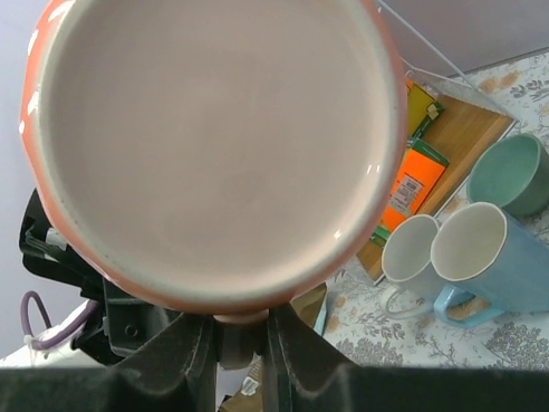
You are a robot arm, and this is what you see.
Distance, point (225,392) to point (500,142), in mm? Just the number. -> 686
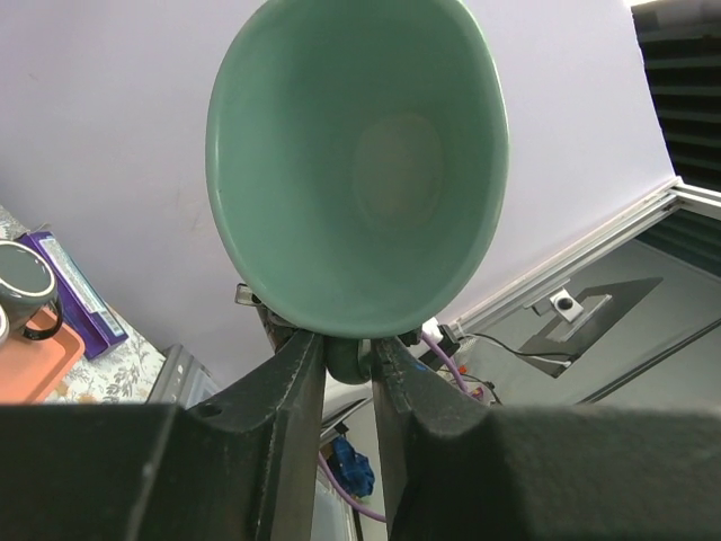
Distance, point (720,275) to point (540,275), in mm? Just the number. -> 2846
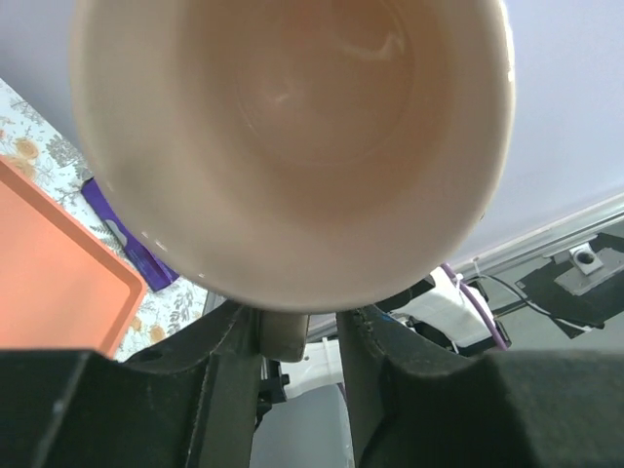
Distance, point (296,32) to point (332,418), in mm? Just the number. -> 951
